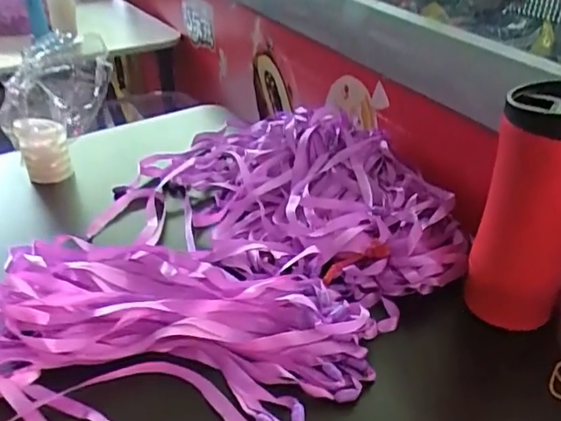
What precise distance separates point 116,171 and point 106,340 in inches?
17.76

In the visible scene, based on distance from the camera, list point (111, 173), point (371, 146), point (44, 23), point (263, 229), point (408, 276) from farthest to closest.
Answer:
point (44, 23), point (111, 173), point (371, 146), point (263, 229), point (408, 276)

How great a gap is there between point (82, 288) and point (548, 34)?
1.003 meters

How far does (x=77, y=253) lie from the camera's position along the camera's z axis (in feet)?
1.651

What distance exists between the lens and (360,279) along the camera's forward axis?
477 millimetres

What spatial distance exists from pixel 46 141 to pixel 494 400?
1.758 ft

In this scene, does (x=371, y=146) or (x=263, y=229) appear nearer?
(x=263, y=229)

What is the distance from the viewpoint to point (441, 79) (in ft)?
2.498

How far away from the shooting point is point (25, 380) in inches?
15.87

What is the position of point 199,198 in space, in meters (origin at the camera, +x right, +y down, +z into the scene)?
(-0.090, -0.014, 0.625)

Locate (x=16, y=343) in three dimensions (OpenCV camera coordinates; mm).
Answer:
(-192, 97, 414)

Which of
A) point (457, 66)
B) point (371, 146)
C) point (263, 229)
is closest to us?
point (263, 229)

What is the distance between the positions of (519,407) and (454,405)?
6.1cm

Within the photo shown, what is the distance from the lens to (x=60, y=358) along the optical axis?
40.9 centimetres

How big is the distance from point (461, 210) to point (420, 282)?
0.899 ft

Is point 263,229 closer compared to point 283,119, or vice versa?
point 263,229

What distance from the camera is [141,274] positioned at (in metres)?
0.479

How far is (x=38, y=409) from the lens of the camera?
0.379 metres

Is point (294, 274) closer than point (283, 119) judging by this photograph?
Yes

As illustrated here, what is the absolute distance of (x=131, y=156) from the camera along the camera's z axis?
2.660 feet

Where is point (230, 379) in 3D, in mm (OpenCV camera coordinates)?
(-36, 121, 400)

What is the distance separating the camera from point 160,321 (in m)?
0.429

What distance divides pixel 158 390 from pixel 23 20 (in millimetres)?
1142
